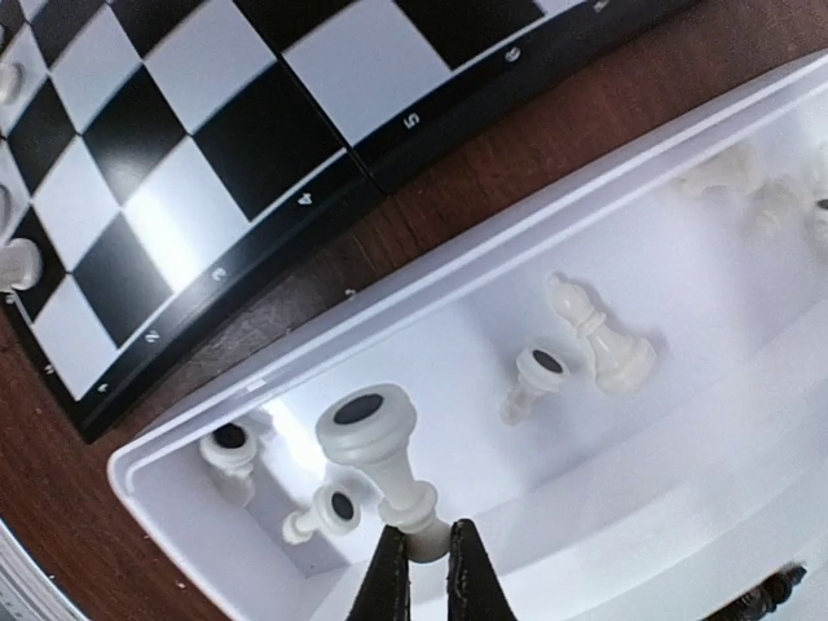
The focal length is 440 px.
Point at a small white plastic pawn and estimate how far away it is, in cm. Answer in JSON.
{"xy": [541, 374], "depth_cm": 12.3}
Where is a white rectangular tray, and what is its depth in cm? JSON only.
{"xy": [644, 505], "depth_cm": 11.2}
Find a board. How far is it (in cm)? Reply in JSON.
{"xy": [194, 141], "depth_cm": 10.3}
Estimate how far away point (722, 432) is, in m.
0.115
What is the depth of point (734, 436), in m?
0.111
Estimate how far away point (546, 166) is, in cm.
11.9
